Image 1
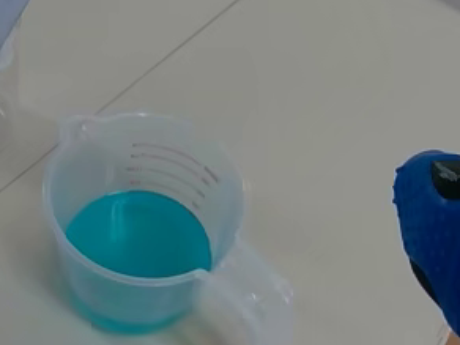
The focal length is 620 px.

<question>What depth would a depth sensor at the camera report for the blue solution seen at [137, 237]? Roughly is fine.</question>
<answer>Depth: 0.33m.</answer>
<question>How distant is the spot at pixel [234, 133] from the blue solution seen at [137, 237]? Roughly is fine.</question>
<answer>About 0.12m.</answer>
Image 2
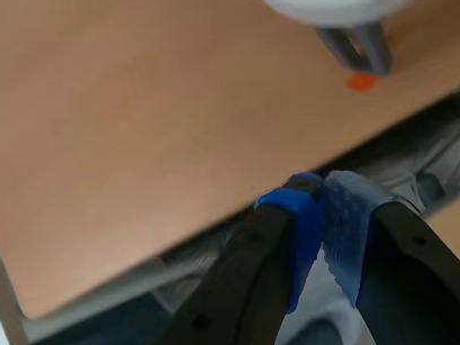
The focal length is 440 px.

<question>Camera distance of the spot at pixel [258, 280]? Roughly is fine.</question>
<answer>About 0.08m from the camera.</answer>
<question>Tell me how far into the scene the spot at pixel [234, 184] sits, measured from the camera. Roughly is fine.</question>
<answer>Around 0.47m.</answer>
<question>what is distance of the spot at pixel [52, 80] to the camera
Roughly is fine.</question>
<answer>Maybe 0.55m.</answer>
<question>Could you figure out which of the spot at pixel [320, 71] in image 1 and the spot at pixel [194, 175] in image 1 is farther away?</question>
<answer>The spot at pixel [320, 71] in image 1, it's more distant.</answer>
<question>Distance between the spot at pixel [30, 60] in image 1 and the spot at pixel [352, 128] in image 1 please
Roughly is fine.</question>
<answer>That's roughly 0.23m.</answer>
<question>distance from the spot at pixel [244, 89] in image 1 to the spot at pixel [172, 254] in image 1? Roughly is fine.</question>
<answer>Around 0.16m.</answer>
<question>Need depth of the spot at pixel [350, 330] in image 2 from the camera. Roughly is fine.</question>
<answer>It's roughly 1.06m from the lens.</answer>
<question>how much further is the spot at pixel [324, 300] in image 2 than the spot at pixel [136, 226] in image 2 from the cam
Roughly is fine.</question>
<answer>Roughly 0.64m.</answer>
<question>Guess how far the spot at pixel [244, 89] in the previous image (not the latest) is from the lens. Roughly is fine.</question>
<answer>Roughly 0.45m.</answer>
